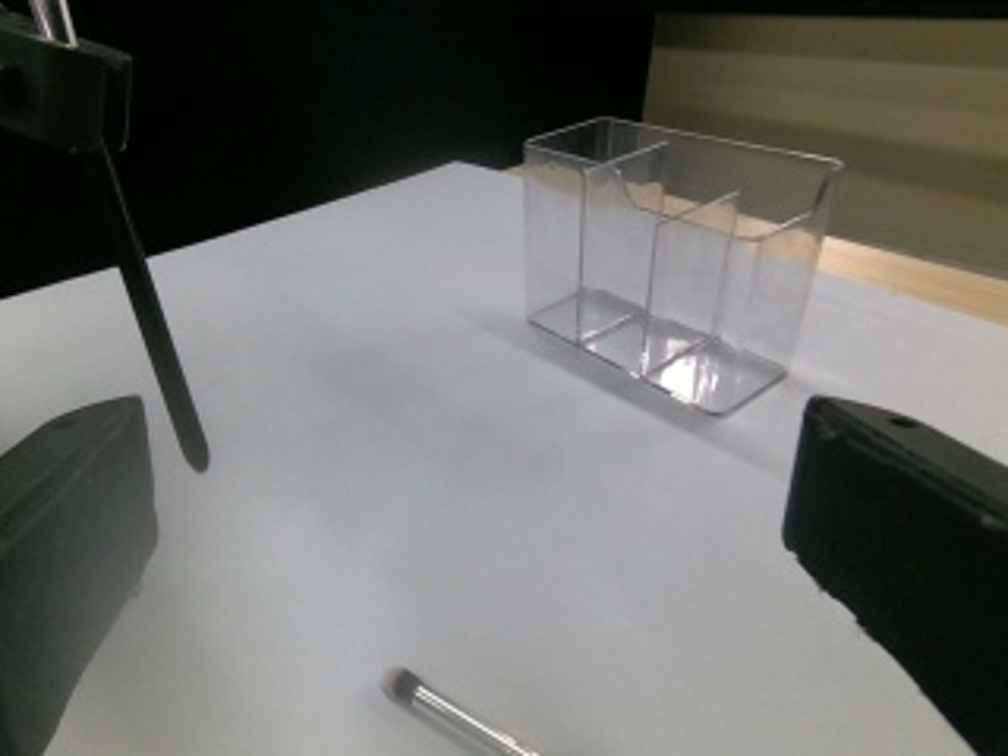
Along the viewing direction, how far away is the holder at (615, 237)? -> 30.5cm
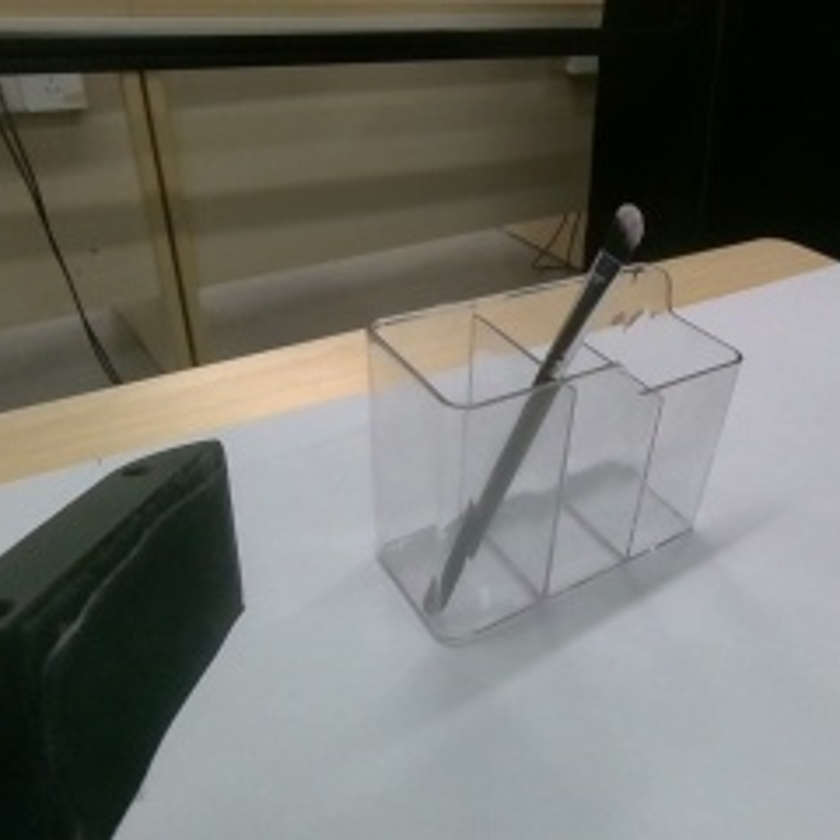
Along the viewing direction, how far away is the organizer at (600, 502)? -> 27.0cm
